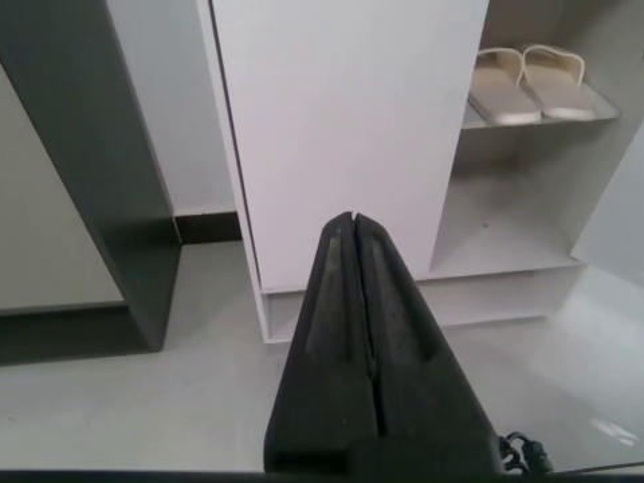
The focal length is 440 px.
### how far the spot at pixel (x=58, y=423) from the spot at pixel (x=549, y=57)
[A] 858mm
[B] 501mm
A

### Determine the distance from the spot at pixel (x=577, y=412) to the spot at pixel (x=204, y=458).
[A] 198mm
[B] 323mm
[C] 525mm
[D] 854mm
C

### So is the spot at pixel (x=577, y=397) further from the camera than 1000mm, would you say?
[A] No
[B] Yes
A

